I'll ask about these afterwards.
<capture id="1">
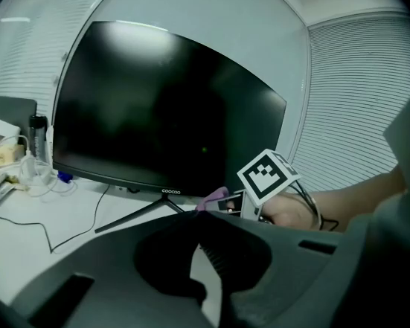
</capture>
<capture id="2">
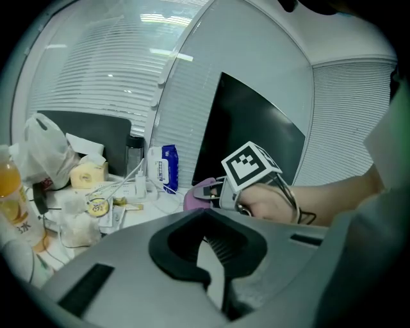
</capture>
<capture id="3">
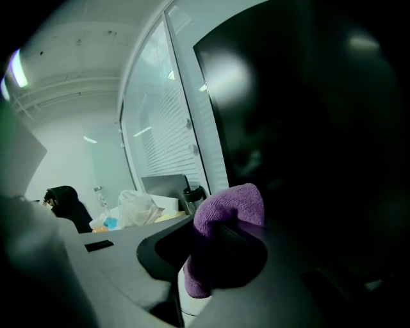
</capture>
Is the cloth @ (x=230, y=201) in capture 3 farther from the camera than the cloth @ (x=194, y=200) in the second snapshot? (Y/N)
N
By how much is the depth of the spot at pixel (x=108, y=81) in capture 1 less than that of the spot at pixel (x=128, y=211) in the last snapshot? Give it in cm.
21.5
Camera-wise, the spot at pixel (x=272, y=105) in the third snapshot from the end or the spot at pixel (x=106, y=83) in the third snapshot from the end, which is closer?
spot at pixel (x=106, y=83) in the third snapshot from the end
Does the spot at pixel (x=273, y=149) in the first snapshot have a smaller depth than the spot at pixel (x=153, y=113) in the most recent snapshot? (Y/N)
Y
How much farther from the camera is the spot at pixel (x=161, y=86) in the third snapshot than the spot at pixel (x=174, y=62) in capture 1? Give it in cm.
20.3
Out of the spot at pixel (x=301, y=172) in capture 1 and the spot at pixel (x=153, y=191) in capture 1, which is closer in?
spot at pixel (x=153, y=191) in capture 1
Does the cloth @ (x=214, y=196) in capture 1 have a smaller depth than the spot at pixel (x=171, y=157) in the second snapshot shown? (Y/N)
Y
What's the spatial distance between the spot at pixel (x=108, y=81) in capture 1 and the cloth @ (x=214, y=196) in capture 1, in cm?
34.3
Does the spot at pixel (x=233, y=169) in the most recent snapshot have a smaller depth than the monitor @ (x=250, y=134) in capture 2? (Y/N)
Y
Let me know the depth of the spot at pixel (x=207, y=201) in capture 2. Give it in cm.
23.0
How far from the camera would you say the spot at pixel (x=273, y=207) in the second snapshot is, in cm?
12.3
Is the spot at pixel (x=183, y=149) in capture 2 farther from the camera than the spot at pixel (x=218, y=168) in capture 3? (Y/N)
Y
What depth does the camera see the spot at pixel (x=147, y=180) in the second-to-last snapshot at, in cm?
34.2
